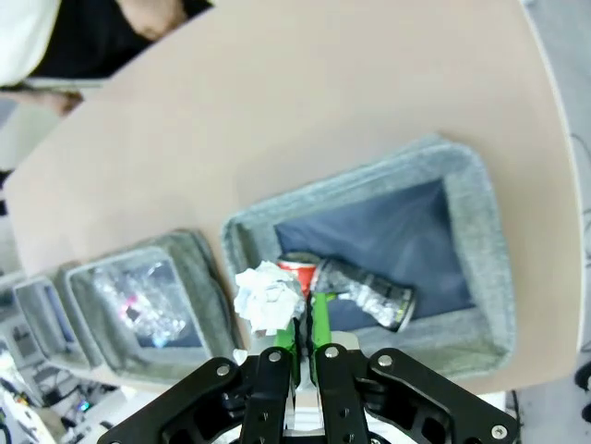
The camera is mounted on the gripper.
Let me know the depth of the spot at pixel (46,159). (Unit: mm) No need to be exact. Answer: ~594 millimeters
Quick one: depth of the spot at pixel (543,425)? (Unit: mm) No need to be exact. Answer: ~1026 millimeters
please estimate depth for the spot at pixel (384,261)
(Unit: mm) No need to be exact. Answer: ~378 millimeters
The spot at pixel (148,340) and the paper ball at (267,296): which one is nearer to the camera? Answer: the paper ball at (267,296)
